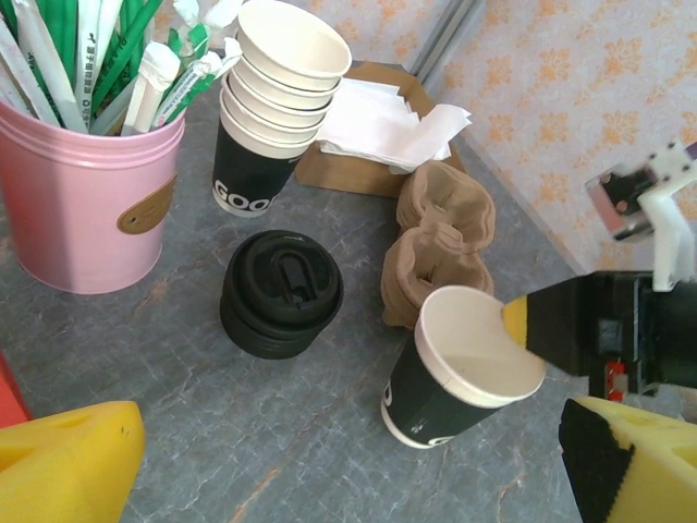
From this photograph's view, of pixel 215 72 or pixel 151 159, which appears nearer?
pixel 215 72

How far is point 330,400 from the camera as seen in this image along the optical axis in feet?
1.170

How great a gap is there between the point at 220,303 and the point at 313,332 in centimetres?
9.0

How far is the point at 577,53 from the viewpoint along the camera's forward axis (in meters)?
0.627

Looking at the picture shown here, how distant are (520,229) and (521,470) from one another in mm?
361

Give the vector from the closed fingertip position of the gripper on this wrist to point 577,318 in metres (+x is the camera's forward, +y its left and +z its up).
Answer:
(0.150, -0.133, 0.003)

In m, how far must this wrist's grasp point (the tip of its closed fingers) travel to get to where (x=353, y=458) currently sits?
0.271

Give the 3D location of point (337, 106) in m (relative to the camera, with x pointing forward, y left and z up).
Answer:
(0.567, 0.008, 0.207)

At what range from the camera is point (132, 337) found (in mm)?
319

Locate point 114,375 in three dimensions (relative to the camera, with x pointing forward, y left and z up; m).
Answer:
(0.299, 0.160, -0.079)

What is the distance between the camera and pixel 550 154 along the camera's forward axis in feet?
2.262

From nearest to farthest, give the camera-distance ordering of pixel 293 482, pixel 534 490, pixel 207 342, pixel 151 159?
pixel 151 159 < pixel 293 482 < pixel 207 342 < pixel 534 490

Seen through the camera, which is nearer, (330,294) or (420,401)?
(420,401)

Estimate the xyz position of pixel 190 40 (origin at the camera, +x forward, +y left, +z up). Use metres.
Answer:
(0.203, 0.073, 0.106)

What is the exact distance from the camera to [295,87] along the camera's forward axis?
30.8 cm

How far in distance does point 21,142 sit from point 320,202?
0.307 meters

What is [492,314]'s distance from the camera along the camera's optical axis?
30.2 cm

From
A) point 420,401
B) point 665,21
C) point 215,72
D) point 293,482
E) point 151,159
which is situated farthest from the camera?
point 665,21

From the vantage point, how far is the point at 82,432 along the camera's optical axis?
77mm

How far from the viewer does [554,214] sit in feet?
2.312

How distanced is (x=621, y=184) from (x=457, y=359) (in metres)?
0.152

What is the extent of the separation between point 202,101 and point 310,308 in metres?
0.334

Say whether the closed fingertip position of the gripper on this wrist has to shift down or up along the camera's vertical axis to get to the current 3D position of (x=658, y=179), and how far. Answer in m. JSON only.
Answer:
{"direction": "up", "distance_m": 0.078}

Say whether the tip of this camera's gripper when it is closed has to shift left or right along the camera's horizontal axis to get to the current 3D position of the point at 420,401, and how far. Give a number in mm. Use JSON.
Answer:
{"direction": "right", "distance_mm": 50}

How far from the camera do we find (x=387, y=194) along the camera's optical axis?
538 millimetres

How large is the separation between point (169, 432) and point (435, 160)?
376 millimetres

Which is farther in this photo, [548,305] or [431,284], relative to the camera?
[431,284]
